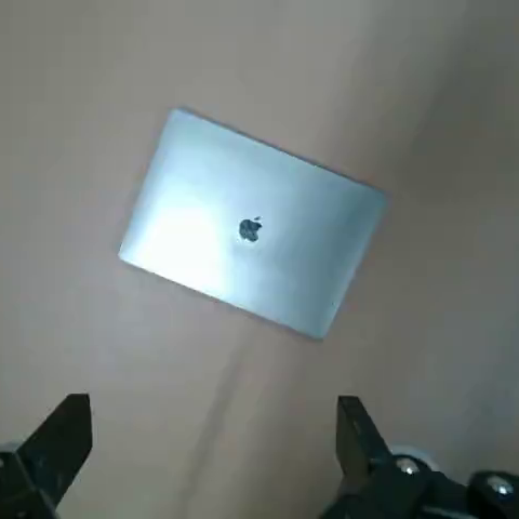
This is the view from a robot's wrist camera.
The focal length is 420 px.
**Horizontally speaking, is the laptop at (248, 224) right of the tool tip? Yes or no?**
yes

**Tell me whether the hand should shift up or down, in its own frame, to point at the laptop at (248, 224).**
up

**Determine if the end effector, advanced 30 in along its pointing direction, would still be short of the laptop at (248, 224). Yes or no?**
no

